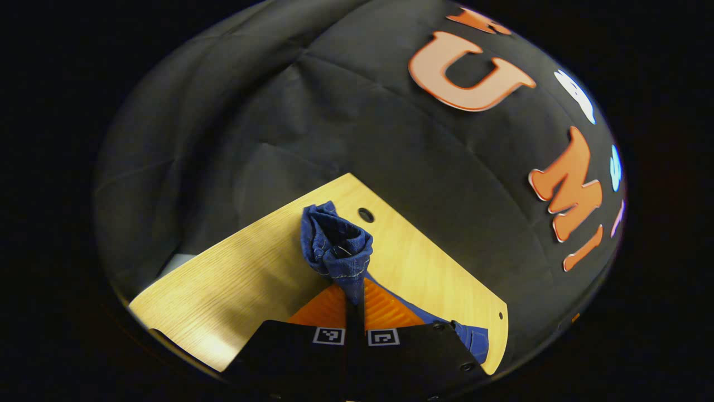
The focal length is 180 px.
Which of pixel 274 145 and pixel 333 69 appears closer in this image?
pixel 333 69

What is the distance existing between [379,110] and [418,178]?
310 mm

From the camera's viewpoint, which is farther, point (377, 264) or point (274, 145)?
point (274, 145)

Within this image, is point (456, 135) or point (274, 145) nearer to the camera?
point (456, 135)

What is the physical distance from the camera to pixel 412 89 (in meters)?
0.44

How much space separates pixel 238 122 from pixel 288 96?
0.21m

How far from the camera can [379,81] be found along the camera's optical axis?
458mm

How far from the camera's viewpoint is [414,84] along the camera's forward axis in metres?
0.42

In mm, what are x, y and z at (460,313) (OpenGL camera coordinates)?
(412, -487, -485)

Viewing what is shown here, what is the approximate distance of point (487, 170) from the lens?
46.5 centimetres

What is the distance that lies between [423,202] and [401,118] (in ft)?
1.22

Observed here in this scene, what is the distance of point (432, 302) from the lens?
1.532ft

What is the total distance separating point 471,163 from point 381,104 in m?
0.38

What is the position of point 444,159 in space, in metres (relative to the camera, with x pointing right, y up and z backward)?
(0.303, 0.171, -0.536)

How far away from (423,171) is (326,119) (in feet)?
1.38

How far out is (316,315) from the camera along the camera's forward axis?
0.08 meters

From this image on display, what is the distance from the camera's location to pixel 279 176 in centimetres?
76.0

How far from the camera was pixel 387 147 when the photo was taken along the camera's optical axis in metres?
0.60

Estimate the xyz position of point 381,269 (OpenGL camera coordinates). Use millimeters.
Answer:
(74, -208, -470)

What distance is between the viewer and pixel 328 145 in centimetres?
67.2

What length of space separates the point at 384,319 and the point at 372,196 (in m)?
0.65
